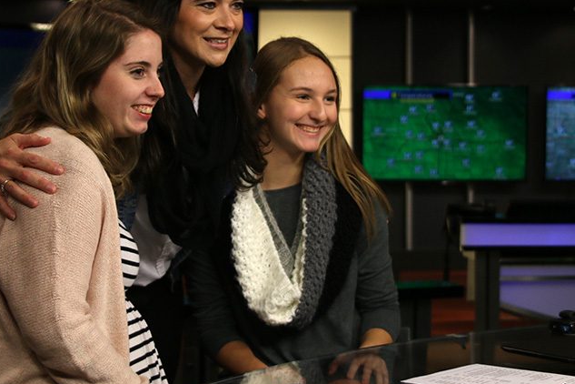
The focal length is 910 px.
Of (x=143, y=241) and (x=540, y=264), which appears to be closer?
(x=143, y=241)

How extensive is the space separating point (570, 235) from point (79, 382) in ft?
12.4

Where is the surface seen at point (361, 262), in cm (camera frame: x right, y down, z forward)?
(19, 18, 229)

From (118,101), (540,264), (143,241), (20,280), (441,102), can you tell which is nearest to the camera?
(20,280)

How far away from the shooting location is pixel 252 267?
215 centimetres

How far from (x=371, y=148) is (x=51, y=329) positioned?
7.47 m

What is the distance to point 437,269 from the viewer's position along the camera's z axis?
8.80 meters

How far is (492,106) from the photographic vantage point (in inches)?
344

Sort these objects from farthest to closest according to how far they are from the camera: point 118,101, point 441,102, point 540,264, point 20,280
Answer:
point 441,102 → point 540,264 → point 118,101 → point 20,280

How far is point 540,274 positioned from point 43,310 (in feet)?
12.3

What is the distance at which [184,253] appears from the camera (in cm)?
217

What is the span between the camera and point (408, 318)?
351cm

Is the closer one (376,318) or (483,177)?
(376,318)

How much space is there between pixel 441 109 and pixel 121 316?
24.5 feet

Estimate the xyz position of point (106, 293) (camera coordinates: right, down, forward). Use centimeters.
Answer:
(-29, 16, 147)

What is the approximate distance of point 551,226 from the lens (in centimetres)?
467

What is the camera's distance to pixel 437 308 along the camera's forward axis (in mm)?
6814

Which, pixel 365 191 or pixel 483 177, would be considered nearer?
pixel 365 191

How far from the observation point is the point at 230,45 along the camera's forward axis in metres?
2.21

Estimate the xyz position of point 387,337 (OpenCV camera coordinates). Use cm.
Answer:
(25, 36, 223)

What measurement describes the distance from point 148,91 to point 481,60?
25.1ft

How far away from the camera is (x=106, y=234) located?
145 cm

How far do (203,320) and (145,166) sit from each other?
42cm
